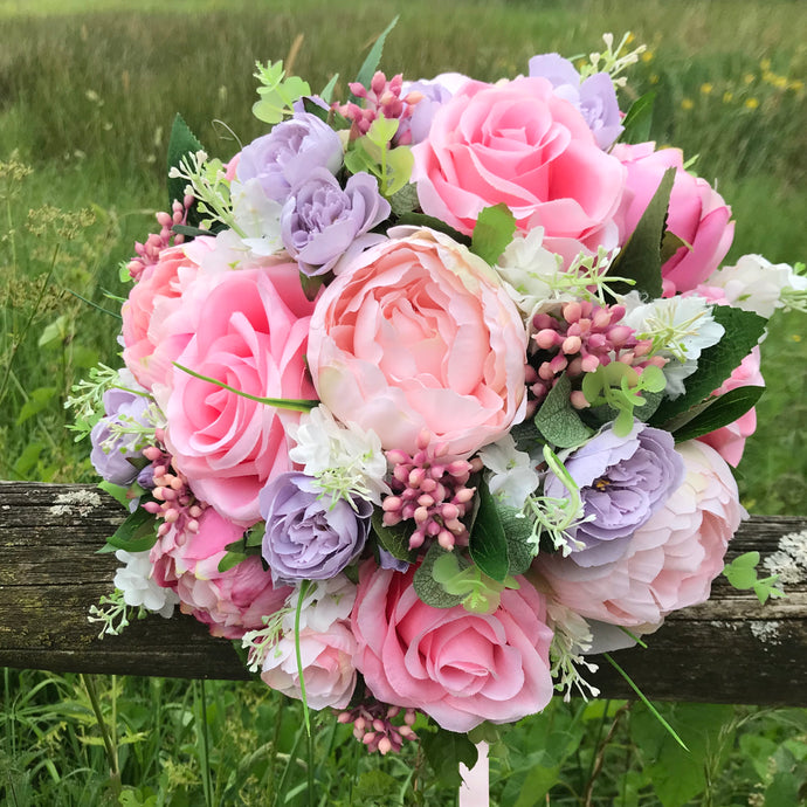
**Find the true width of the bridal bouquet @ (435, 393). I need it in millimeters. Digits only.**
278

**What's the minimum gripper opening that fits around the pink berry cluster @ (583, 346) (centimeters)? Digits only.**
4.4

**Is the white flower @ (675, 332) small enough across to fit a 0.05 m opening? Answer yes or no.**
Yes.

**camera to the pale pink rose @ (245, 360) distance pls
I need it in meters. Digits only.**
0.414

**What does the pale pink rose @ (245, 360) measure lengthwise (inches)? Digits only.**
3.6

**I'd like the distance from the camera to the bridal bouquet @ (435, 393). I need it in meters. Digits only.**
0.393

